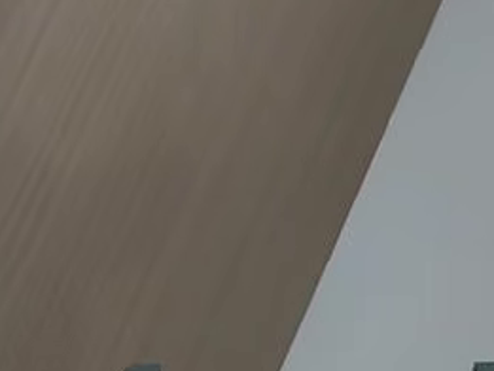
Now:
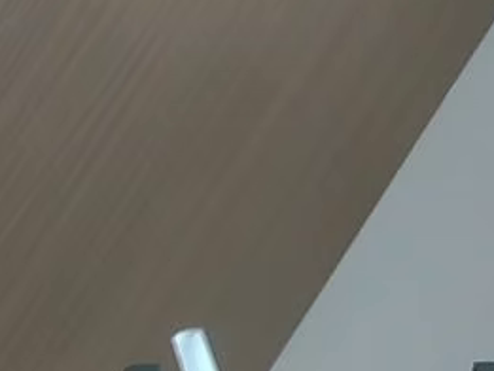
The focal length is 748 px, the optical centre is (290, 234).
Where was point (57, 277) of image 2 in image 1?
out of view
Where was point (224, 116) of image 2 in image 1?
[148, 200]
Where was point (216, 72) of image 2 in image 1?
[131, 161]
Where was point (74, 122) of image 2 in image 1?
out of view
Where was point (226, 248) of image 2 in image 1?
[178, 326]
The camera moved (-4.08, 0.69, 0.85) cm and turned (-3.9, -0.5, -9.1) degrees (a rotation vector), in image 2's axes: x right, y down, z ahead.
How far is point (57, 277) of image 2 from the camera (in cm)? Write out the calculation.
Match in image 1: out of view, so can't triangulate
Depth ≈ 45.5 cm
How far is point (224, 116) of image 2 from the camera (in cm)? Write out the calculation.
Match in image 1: (148, 200)
Lens distortion: small
Corrected for the turn = (148, 200) rotated by (3.9, 0.5, 9.1) degrees = (165, 127)
Disparity in x = 165 - 224 = -59 px
Pixels from centre = 165 - 290 = -125 px
Depth = (focal length * move right - pixels from centre * move ahead) / disparity = (748 * (-4.08) - (-125) * 0.85) / (-59) = (-3051.84 - (-106.25)) / (-59) = -2945.59 / (-59) = 49.9 cm
